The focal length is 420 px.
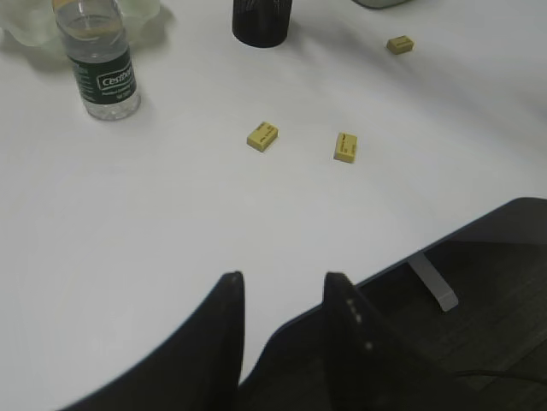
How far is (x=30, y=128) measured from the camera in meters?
0.437

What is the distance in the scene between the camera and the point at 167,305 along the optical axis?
0.342 m

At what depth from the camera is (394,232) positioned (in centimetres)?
41.2

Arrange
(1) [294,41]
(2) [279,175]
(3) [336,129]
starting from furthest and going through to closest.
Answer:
1. (1) [294,41]
2. (3) [336,129]
3. (2) [279,175]

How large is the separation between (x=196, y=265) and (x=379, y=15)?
499 mm

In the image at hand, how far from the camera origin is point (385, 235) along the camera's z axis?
1.342 ft

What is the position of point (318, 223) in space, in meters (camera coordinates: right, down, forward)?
(0.044, 0.033, 0.409)

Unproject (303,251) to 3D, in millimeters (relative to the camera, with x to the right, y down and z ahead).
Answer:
(28, 57, 387)

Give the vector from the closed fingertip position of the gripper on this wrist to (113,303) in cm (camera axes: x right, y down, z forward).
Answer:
(-13.1, 5.6, 21.8)

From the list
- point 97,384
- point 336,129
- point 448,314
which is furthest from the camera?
point 448,314

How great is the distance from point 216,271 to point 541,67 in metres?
0.568

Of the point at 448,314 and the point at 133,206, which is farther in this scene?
the point at 448,314

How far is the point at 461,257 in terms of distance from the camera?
3.986 feet

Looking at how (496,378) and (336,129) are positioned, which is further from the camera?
(496,378)

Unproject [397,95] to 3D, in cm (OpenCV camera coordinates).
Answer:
(16.0, -12.0, 54.2)

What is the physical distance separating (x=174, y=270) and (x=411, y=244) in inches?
8.78

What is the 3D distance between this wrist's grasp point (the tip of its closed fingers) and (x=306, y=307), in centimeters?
24.6

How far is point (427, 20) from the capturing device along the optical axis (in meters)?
0.663

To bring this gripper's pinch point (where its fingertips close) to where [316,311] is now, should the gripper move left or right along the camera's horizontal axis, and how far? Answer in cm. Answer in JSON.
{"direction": "right", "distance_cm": 3.5}

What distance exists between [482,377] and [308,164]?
2.868 ft

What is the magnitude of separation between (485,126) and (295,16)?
30.7 cm

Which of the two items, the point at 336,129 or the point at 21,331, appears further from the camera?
the point at 336,129

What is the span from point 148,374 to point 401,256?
0.357 m

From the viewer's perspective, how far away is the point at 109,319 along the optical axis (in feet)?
1.084

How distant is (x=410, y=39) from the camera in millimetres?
600

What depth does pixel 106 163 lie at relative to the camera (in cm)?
42.2

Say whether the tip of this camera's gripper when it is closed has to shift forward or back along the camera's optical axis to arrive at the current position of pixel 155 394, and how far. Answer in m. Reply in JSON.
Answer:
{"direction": "back", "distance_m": 0.055}
